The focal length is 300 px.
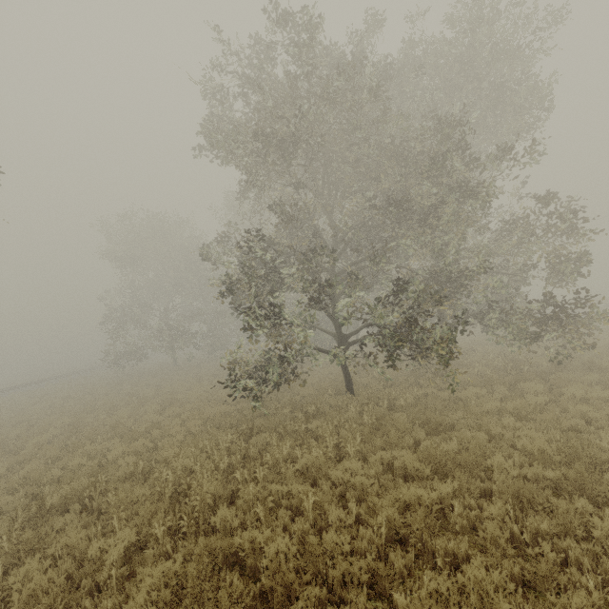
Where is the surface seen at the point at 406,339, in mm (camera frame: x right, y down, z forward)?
(3152, 1070, 9383)

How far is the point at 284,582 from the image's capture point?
13.4ft

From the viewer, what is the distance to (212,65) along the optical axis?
10680 millimetres

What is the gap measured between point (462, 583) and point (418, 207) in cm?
1024

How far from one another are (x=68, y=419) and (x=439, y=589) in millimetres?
17327

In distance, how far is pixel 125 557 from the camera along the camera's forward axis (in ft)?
18.5

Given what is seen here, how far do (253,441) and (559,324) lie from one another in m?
12.0

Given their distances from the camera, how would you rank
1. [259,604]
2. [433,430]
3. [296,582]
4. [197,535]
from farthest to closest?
[433,430]
[197,535]
[259,604]
[296,582]

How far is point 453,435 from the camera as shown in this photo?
8094 mm

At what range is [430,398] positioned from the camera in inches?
429

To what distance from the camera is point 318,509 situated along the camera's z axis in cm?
591

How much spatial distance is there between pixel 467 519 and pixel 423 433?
3.31m

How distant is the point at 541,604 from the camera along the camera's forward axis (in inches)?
148

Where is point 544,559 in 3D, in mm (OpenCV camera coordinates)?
(3424, 3641, 4340)

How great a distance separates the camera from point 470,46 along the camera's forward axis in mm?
12641

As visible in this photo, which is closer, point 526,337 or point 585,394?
point 585,394

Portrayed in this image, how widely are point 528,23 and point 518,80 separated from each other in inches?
89.7

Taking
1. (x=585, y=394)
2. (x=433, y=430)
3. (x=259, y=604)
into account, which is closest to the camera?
(x=259, y=604)

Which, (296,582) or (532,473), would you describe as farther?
(532,473)

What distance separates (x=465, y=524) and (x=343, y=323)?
5.48m

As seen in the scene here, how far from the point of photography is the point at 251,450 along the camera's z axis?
332 inches

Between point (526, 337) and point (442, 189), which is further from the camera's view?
point (526, 337)

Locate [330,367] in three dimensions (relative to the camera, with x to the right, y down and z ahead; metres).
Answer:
(1.66, 4.02, 19.36)
